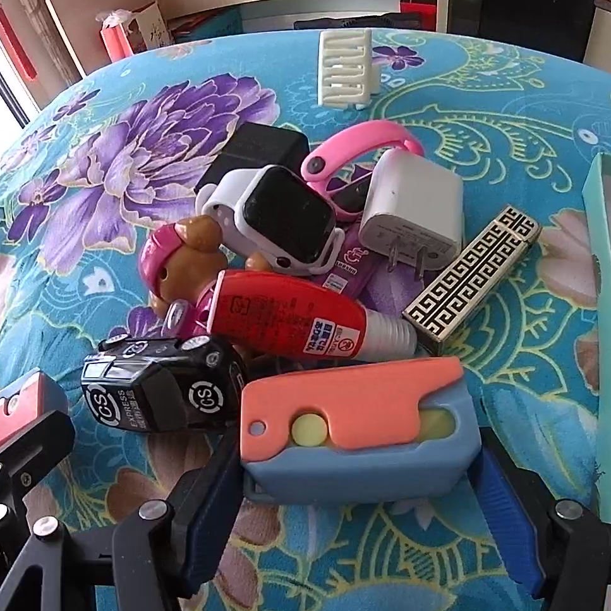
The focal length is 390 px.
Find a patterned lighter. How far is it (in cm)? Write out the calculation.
Location: (476, 278)
Edge pixels: (457, 256), (491, 290)
Span in pixels = sqrt((491 - 457)**2 + (290 - 256)**2) = 48 px
Actual span ~ 2.0 cm
Depth = focal length * actual span / span in pixels = 390 * 2.0 / 48 = 16.2 cm
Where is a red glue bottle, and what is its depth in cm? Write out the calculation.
Location: (296, 320)
Edge pixels: (307, 357), (321, 286)
Span in pixels = sqrt((321 - 307)**2 + (357 - 286)**2) = 72 px
Actual span ~ 2.5 cm
Depth = focal length * actual span / span in pixels = 390 * 2.5 / 72 = 13.5 cm
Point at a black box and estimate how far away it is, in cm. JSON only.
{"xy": [264, 149], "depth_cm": 17.4}
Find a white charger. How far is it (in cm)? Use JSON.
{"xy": [416, 209], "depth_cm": 14.9}
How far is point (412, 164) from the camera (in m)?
0.158
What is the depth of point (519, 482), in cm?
8.4
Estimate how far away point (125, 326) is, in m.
0.164
